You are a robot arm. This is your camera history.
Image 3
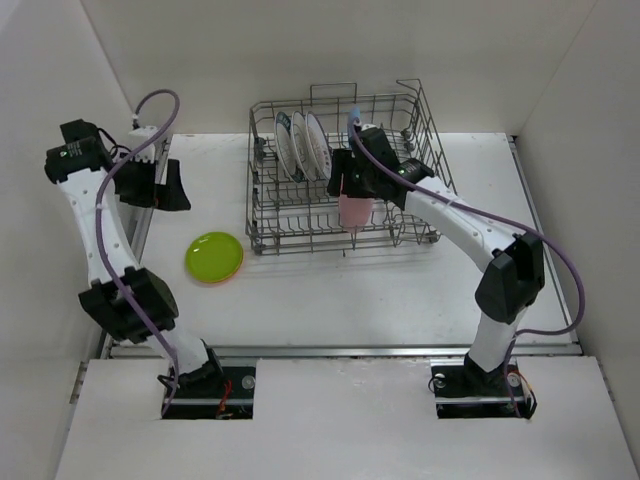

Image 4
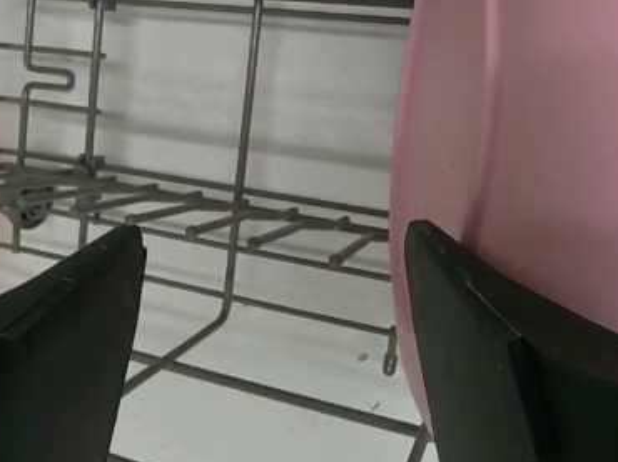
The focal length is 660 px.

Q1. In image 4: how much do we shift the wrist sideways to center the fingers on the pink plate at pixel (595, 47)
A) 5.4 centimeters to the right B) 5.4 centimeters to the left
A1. A

